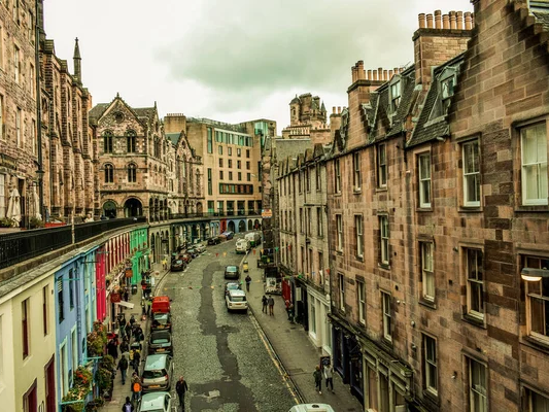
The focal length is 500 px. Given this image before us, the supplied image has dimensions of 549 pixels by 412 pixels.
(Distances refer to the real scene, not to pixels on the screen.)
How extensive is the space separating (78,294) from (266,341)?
14.2m

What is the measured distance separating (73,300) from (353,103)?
14.7 metres

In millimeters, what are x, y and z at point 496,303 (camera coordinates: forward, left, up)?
(11969, -5370, -2349)

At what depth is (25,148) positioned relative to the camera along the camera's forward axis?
2512 cm

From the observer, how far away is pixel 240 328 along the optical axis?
113 ft

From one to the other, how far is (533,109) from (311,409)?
12.3 m

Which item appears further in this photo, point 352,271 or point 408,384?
point 352,271

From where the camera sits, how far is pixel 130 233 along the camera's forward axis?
46.9m

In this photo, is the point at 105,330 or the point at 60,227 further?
the point at 105,330

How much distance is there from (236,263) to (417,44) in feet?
161

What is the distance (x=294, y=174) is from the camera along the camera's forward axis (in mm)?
37365

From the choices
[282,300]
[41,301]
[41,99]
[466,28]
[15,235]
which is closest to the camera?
[15,235]

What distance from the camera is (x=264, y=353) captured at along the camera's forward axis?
1143 inches

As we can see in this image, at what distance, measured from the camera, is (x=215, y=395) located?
22.9 metres

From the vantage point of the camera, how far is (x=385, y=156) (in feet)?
62.4

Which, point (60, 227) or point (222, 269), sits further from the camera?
point (222, 269)

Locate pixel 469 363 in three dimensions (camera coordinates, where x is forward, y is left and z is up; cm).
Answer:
(1360, -534, -431)

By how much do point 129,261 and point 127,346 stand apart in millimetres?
16531

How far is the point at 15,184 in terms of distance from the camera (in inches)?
917

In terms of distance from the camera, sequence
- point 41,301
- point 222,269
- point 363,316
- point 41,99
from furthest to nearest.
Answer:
1. point 222,269
2. point 41,99
3. point 363,316
4. point 41,301

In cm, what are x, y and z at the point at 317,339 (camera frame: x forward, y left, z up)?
(3040, -265, -816)

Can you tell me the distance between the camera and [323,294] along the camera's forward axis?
28917mm

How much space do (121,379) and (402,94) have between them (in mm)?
19232
